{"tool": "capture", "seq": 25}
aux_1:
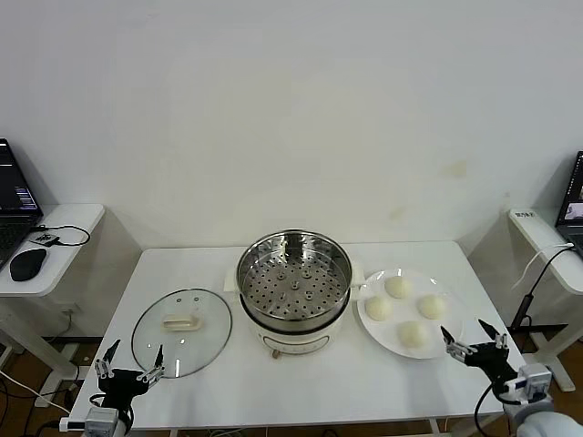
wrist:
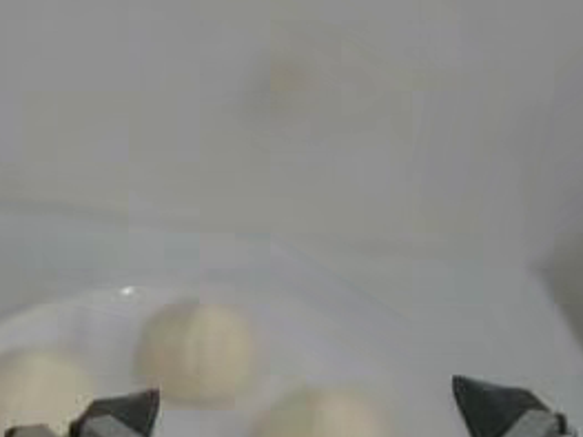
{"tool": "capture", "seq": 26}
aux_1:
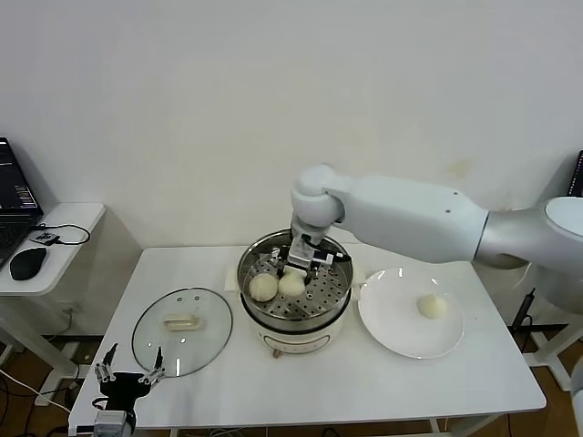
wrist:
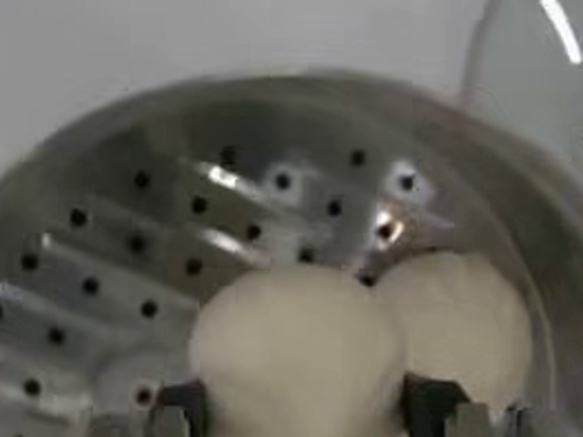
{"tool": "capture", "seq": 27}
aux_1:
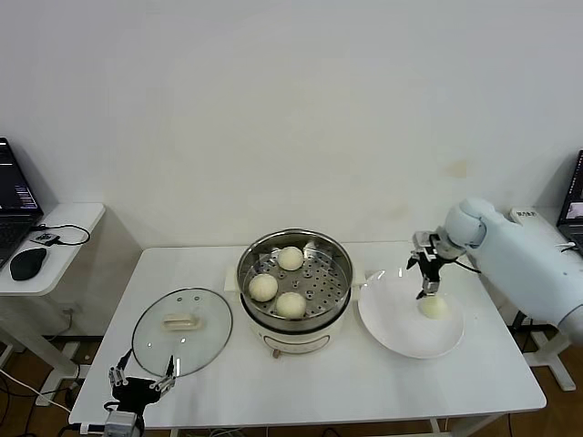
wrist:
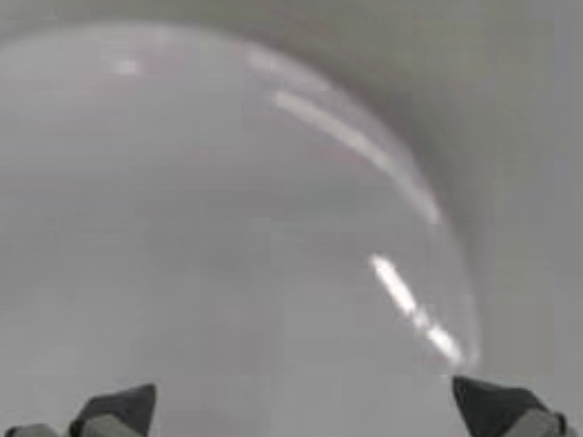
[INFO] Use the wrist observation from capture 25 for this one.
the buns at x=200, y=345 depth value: 48.3 cm
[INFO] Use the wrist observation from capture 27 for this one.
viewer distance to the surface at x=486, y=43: 38.7 cm
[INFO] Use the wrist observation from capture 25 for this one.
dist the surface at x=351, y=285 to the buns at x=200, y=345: 20.8 cm
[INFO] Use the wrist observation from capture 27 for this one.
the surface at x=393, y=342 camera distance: 36.3 cm
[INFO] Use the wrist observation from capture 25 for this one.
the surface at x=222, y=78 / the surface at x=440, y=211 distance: 22.9 cm
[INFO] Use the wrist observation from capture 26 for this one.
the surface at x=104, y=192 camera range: 27.9 cm
